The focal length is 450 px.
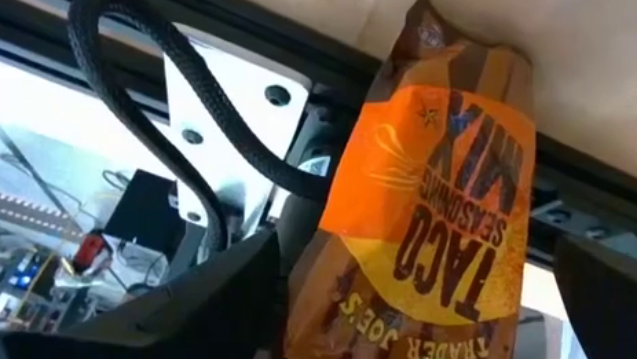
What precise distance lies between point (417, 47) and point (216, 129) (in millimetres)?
98

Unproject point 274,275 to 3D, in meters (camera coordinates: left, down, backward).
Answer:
(0.010, 0.022, -0.103)

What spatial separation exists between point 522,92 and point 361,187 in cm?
6.3

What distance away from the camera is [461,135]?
0.11 metres

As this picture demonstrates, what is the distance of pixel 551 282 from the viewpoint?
0.874 feet

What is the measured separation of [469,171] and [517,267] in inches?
1.17

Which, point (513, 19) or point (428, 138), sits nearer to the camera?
point (428, 138)

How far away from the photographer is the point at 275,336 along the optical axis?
0.332ft

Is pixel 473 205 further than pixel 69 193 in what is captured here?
No

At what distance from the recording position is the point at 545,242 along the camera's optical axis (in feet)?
0.69

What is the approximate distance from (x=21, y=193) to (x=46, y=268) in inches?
62.20

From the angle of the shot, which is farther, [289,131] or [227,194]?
[227,194]

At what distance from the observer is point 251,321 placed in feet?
0.29

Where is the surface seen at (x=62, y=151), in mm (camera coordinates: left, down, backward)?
(1448, -158, -2694)

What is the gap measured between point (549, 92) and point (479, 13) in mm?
43

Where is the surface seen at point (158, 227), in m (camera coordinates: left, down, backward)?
(0.613, 0.187, -1.805)

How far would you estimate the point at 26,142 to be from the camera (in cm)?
269.6

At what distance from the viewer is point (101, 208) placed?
340.6 cm

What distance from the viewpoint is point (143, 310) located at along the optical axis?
7.0cm

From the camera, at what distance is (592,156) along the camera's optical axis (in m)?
0.17

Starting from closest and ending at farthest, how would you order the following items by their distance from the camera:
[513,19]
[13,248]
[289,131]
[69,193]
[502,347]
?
[502,347]
[513,19]
[289,131]
[69,193]
[13,248]

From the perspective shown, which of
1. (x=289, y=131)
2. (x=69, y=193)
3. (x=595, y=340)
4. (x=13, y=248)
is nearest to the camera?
(x=595, y=340)
